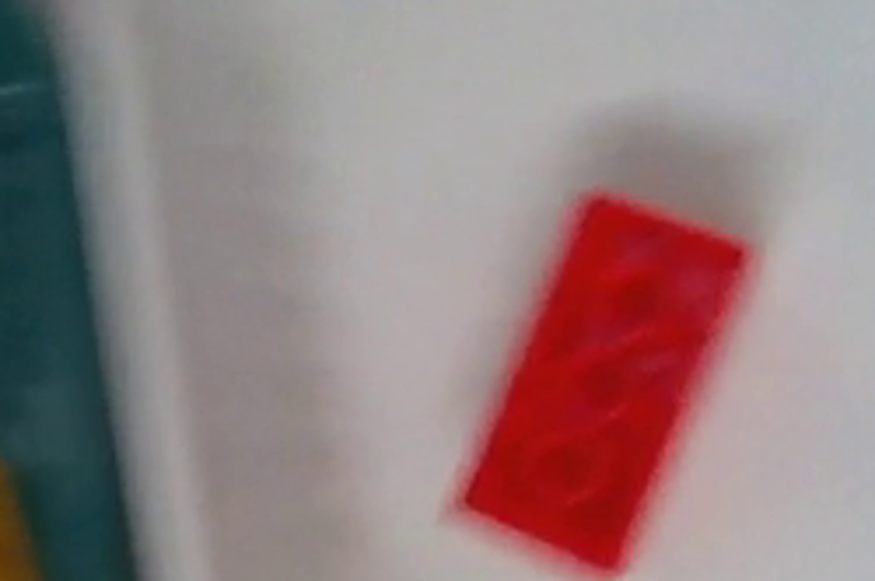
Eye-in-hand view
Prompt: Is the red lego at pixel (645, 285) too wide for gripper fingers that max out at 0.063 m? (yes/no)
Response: no

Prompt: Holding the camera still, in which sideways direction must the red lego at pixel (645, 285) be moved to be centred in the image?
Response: left

